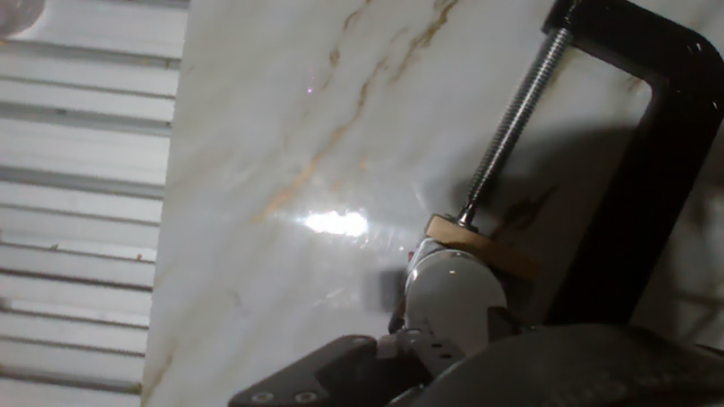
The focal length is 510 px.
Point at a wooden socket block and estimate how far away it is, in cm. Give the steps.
Location: (460, 239)
Edges: (429, 224), (536, 274)
Apparent span = √((536 - 429)² + (274 - 224)²) = 118 px
Physical span ≈ 7.6 cm
Depth = focal length · physical span / apparent span = 510 · 7.6 / 118 = 32.8 cm
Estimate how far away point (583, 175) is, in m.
0.354
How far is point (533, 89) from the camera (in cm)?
34.0
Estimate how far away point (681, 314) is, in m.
0.347
